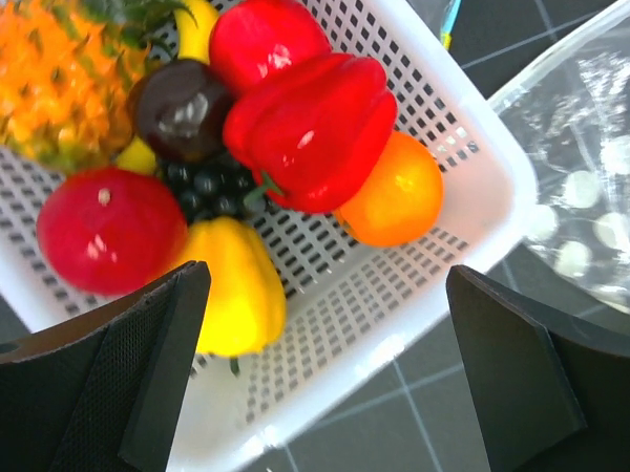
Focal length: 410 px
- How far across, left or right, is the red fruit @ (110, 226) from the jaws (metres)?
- My estimate is 0.112 m to the left.
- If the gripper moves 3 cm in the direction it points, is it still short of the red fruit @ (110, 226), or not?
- yes
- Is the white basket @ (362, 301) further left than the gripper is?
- no
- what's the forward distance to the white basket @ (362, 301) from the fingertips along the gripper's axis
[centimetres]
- About 4.5 cm, forward only.
